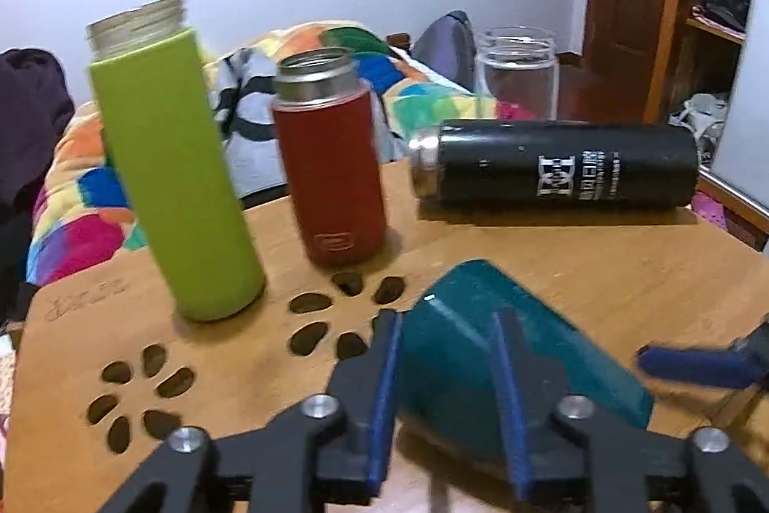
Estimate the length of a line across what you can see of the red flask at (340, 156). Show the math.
True span ≈ 5.5 cm
Edges: (283, 163), (376, 152)
Span in the image = √((376 − 283)² + (163 − 152)²) = 94 px
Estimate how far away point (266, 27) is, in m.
1.55
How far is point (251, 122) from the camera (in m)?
0.51
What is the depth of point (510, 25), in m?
2.21
